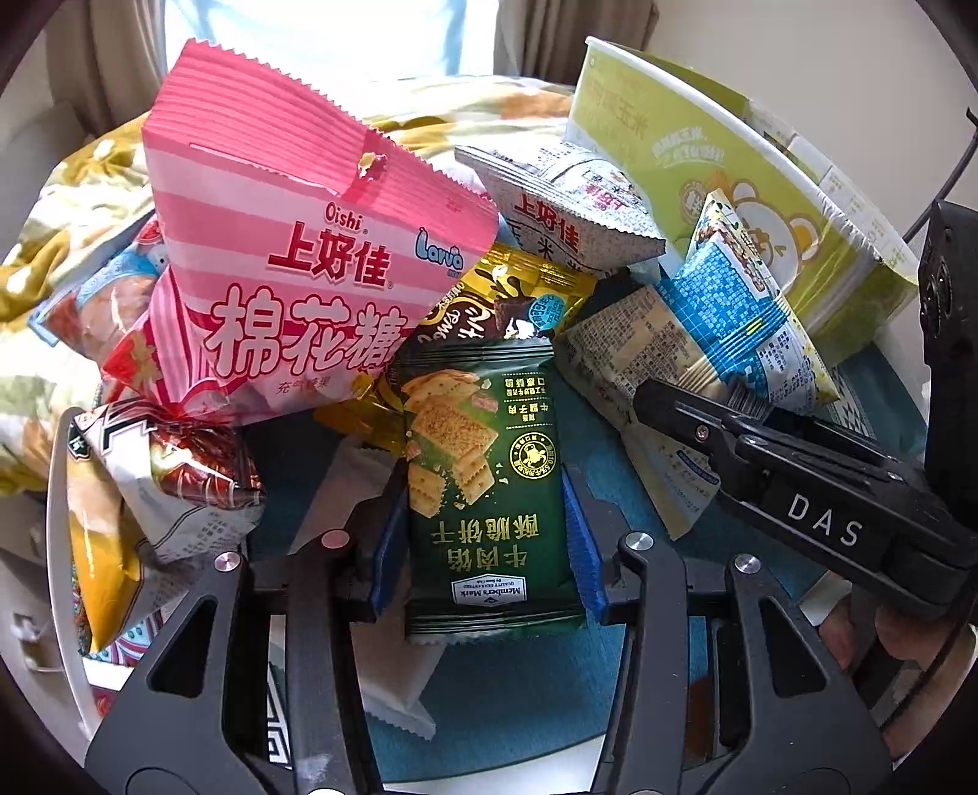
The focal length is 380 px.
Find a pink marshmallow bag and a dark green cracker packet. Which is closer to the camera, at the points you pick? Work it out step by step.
Pink marshmallow bag: pixel (313, 241), depth ~ 7.3 cm
Dark green cracker packet: pixel (490, 570), depth ~ 9.5 cm
Comparison: 7.3 < 9.5
Closer: pink marshmallow bag
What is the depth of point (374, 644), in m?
0.100
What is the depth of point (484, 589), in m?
0.093
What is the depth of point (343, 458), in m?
0.136
